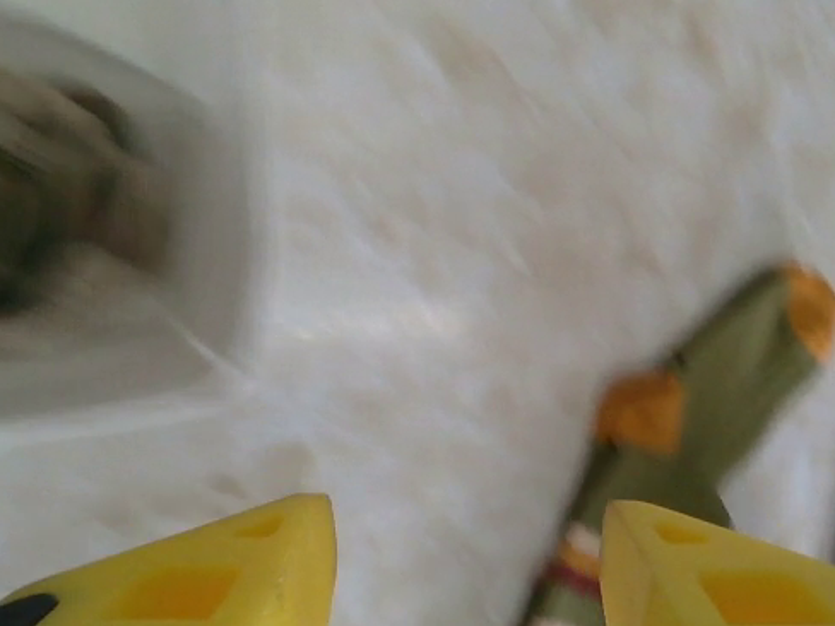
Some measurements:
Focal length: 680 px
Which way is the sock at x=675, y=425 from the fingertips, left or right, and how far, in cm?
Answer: Right 10.5 cm
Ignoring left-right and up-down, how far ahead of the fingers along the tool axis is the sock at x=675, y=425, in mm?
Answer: 208 mm
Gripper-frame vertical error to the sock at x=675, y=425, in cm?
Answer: Down 14.2 cm
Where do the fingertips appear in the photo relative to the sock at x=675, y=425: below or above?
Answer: Below
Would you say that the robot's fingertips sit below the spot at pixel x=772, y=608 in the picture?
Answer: No
